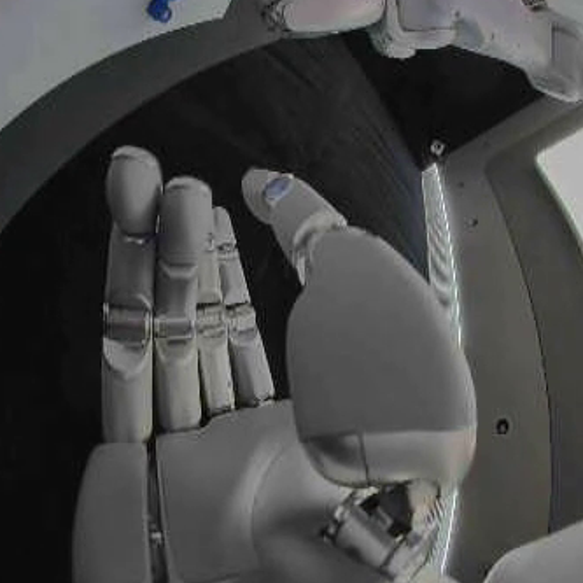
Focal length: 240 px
Of the two, the spot at <438, 261> and the spot at <335, 165>, which one is farther back? -> The spot at <438, 261>.
Which of these two is further from the camera: the spot at <442, 226>, the spot at <142, 91>? -> The spot at <442, 226>.
From where the camera sits, does the spot at <74, 125> lie nearer than the spot at <384, 223>? True or false? -> True.
Depth of the spot at <338, 154> from the viewer? -> 4.2ft.
